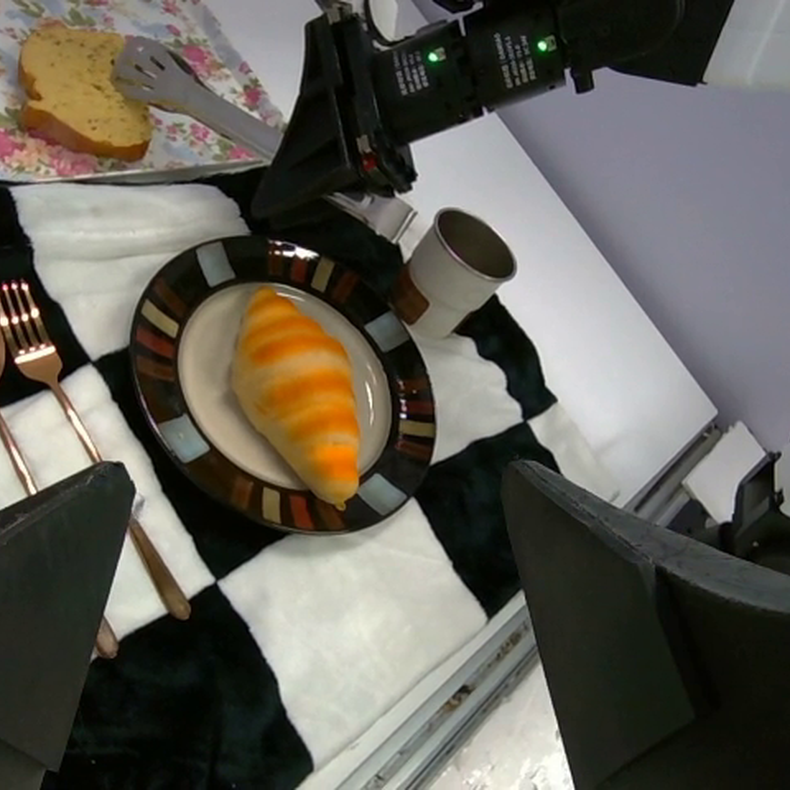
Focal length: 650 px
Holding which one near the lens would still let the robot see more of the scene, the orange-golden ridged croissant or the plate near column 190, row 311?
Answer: the orange-golden ridged croissant
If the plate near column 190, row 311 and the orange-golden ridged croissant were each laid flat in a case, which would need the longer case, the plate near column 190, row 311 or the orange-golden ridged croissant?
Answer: the plate
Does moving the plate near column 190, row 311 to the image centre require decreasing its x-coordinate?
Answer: no
